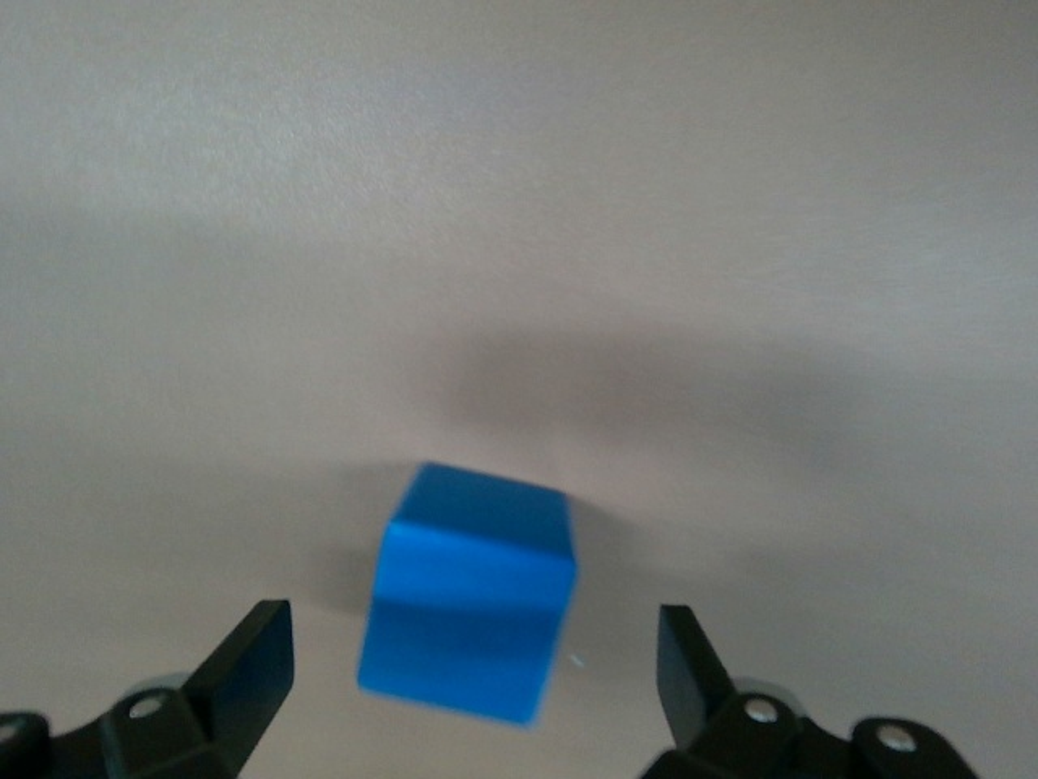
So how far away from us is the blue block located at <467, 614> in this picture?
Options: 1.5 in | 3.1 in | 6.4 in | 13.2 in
6.4 in
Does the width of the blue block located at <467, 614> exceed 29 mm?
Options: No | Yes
Yes
